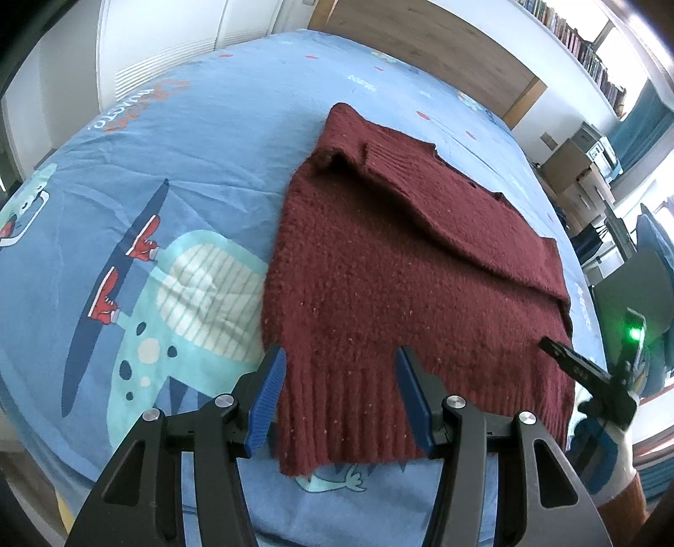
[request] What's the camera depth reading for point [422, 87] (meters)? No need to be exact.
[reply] approx. 0.89 meters
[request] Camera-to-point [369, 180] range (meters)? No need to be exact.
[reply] approx. 0.29 meters
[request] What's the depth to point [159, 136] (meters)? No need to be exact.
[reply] approx. 0.26 meters
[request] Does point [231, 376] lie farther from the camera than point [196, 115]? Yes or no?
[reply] no
